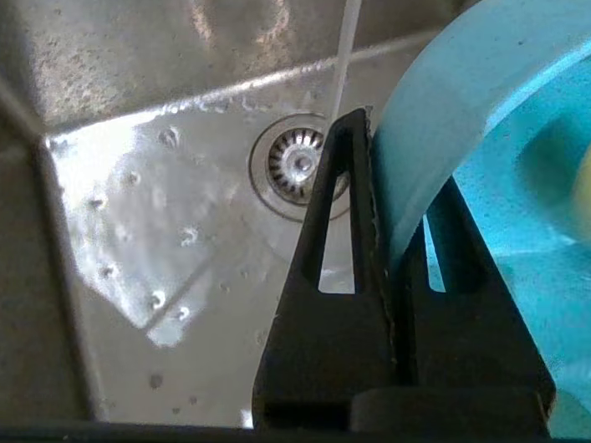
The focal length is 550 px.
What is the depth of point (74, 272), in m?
0.460
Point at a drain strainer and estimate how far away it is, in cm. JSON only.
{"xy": [284, 158], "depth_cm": 52.6}
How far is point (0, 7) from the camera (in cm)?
37.4
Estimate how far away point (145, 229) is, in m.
0.484
